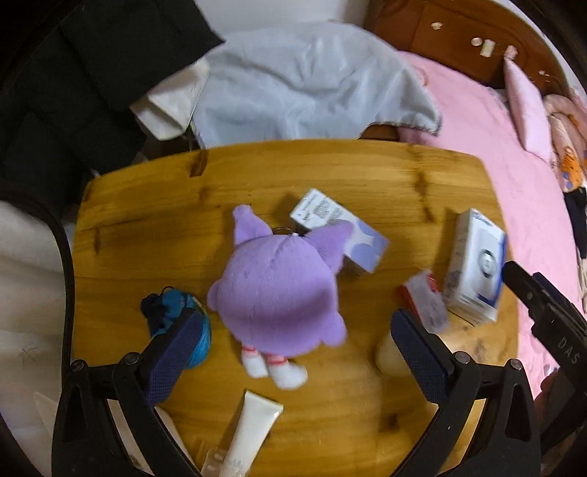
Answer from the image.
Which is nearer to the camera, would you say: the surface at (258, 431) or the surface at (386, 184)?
The surface at (258, 431)
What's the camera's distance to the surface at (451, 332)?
167 mm
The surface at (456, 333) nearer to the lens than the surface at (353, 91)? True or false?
True
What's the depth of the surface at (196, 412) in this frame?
176 mm
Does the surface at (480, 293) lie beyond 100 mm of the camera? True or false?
True
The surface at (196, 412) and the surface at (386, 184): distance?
323 mm
